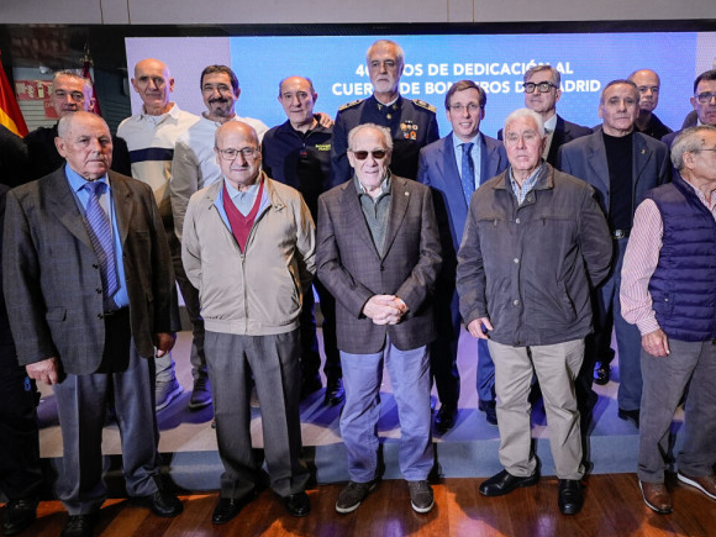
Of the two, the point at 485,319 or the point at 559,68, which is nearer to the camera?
the point at 485,319

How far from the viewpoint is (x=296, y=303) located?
2.46 meters

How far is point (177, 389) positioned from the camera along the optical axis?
11.7 feet

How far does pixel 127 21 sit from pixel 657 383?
470 centimetres

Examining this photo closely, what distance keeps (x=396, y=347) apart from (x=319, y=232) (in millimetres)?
623

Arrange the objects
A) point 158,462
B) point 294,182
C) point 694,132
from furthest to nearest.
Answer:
point 294,182
point 158,462
point 694,132

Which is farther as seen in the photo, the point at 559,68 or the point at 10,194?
the point at 559,68

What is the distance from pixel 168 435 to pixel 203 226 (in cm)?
129

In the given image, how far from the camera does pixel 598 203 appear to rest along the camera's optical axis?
2.53 meters

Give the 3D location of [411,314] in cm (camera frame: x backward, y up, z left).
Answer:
(-241, -20, -24)

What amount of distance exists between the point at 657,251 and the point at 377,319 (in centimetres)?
124

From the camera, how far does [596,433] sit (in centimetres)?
279

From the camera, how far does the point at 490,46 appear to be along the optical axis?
4809 mm

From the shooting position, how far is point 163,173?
3.28m

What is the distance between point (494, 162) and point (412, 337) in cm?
103

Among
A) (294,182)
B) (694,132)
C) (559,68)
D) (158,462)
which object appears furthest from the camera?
(559,68)

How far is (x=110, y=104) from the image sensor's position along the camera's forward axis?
4.99 m

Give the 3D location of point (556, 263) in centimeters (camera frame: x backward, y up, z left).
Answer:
(-231, 2, -84)

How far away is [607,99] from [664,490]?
189cm

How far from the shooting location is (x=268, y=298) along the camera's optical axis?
2.38 metres

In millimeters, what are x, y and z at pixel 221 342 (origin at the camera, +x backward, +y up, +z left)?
(-2450, -324, 595)

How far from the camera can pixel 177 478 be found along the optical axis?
9.34ft

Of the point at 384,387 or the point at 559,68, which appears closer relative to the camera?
the point at 384,387
